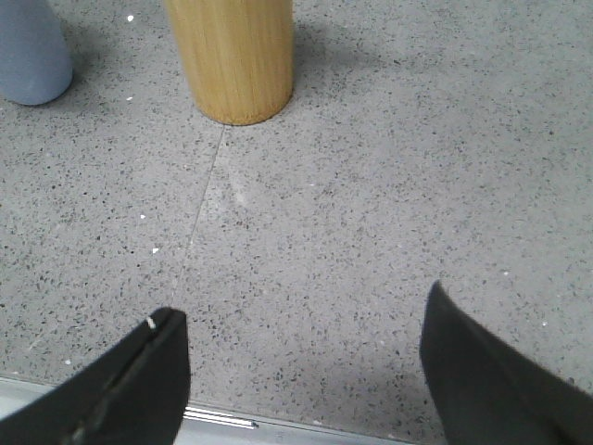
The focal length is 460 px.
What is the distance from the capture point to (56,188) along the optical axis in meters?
0.320

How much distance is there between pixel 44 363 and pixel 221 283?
0.356 ft

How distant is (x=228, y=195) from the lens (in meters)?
0.314

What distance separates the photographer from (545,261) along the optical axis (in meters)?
0.286

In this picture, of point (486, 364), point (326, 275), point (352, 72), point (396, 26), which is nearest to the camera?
point (486, 364)

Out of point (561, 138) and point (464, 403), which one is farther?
point (561, 138)

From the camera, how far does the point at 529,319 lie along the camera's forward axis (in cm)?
26.9

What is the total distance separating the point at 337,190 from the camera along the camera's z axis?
31.4 centimetres

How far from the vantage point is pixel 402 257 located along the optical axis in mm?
289

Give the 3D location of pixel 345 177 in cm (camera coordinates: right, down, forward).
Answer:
(3.6, -2.4, 31.9)

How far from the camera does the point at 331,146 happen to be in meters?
0.332

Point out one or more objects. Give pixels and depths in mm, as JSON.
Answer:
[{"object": "cylinder", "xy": [235, 57], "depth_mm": 284}]

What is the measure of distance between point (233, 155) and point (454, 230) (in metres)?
0.161

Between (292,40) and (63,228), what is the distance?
0.199 meters

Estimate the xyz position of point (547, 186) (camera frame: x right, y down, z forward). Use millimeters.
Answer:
(172, -17, 312)

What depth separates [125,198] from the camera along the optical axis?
31.5 centimetres

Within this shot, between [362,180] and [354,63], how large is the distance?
0.112 metres

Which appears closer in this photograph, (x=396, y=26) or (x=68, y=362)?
(x=68, y=362)
